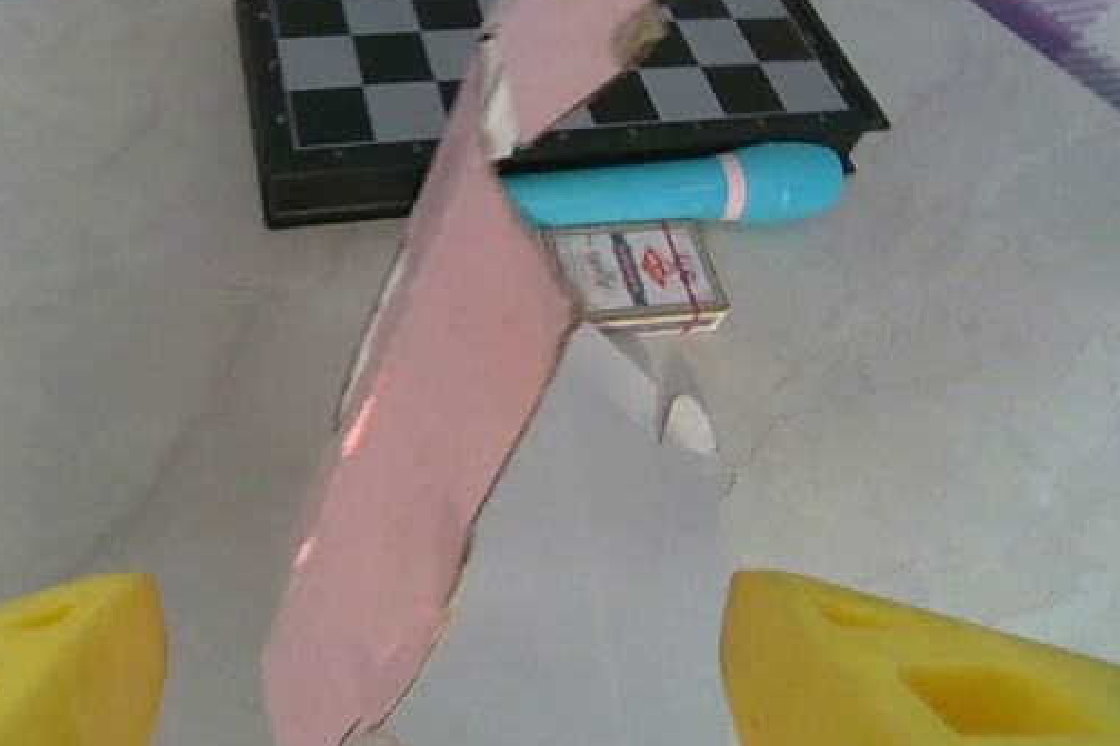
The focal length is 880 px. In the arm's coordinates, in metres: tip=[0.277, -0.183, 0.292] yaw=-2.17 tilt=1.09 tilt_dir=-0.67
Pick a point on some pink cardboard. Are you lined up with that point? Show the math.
Pink cardboard: at (476, 323)
Going straight down, the gripper lands: below the image
Offset right in the image: about 0.004 m
Offset up in the image: about 0.035 m
Image right, in the arm's axes = (cos(yaw), sin(yaw)) = (cos(-2.17), sin(-2.17)) = (-0.564, -0.826)
Image up, in the arm's axes = (-sin(yaw), cos(yaw)) = (0.826, -0.564)
Move = offset right * image right + offset up * image up = 0.004 * (-0.564, -0.826) + 0.035 * (0.826, -0.564) = (0.027, -0.023) m
Target = tip + move = (0.277, -0.183) + (0.027, -0.023) = (0.304, -0.206) m
Distance to move = sqrt(0.027^2 + (-0.023)^2) = 0.035 m
Lined up (within 0.02 m)? 0.035 >= 0.02, so no
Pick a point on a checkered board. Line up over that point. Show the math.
Checkered board: at (356, 32)
Going straight down, the gripper lands: below the image
Offset right in the image: about -0.015 m
Offset up in the image: about 0.377 m
Image right, in the arm's axes = (cos(yaw), sin(yaw)) = (cos(-2.17), sin(-2.17)) = (-0.564, -0.826)
Image up, in the arm's axes = (-sin(yaw), cos(yaw)) = (0.826, -0.564)
Move = offset right * image right + offset up * image up = -0.015 * (-0.564, -0.826) + 0.377 * (0.826, -0.564) = (0.320, -0.200) m
Target = tip + move = (0.277, -0.183) + (0.320, -0.200) = (0.597, -0.383) m
Distance to move = sqrt(0.320^2 + (-0.200)^2) = 0.377 m
Lined up to begin with (within 0.02 m)? 0.377 >= 0.02, so no
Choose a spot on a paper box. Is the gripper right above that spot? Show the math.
Paper box: at (578, 576)
Going straight down, the gripper lands: below the image
Offset right in the image: about 0.096 m
Offset up in the image: about 0.096 m
Image right, in the arm's axes = (cos(yaw), sin(yaw)) = (cos(-2.17), sin(-2.17)) = (-0.564, -0.826)
Image up, in the arm's axes = (-sin(yaw), cos(yaw)) = (0.826, -0.564)
Move = offset right * image right + offset up * image up = 0.096 * (-0.564, -0.826) + 0.096 * (0.826, -0.564) = (0.025, -0.133) m
Target = tip + move = (0.277, -0.183) + (0.025, -0.133) = (0.302, -0.316) m
Distance to move = sqrt(0.025^2 + (-0.133)^2) = 0.135 m
Lined up (within 0.02 m)? 0.135 >= 0.02, so no
